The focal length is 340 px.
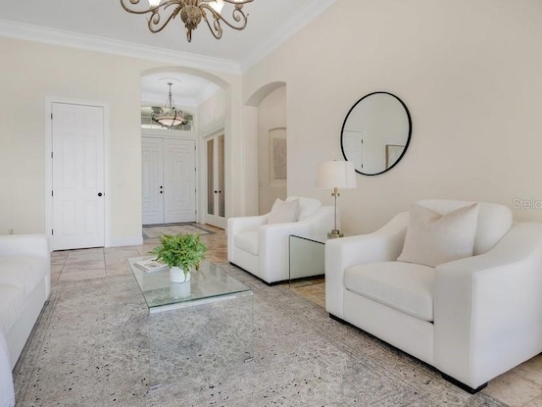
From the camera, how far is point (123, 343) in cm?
210

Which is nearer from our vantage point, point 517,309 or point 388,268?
point 517,309

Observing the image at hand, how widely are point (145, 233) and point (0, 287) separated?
5.08 m

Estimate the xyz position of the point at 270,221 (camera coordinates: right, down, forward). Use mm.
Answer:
(-16, 204, 3926)

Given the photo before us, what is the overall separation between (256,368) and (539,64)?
2584mm

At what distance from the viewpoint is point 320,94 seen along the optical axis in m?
4.19

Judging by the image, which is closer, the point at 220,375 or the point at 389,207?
the point at 220,375

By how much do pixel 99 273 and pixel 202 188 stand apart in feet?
16.3

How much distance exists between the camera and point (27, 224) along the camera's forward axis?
4.74 metres

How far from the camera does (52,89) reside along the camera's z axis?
15.9 ft

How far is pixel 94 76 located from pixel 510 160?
5.39 metres

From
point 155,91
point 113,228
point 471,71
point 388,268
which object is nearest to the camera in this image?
point 388,268

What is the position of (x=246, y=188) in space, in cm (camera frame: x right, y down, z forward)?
(-46, -27, 626)

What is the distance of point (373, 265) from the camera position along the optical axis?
2295 mm

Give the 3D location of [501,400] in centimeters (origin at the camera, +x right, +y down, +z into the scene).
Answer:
(105, 90, 159)

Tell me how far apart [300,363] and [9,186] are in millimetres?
4829

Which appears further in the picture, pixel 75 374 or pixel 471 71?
pixel 471 71

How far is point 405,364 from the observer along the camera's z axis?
74.6 inches

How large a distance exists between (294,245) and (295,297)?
0.56m

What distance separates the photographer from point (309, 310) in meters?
2.68

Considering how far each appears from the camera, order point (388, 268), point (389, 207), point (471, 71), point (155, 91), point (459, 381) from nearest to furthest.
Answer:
1. point (459, 381)
2. point (388, 268)
3. point (471, 71)
4. point (389, 207)
5. point (155, 91)

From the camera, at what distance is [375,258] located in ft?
8.15

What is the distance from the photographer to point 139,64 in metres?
5.40
